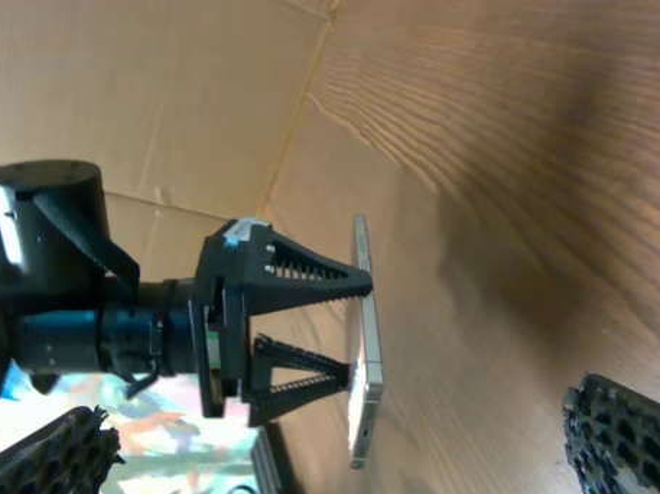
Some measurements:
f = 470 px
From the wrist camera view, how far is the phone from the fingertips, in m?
About 0.150 m
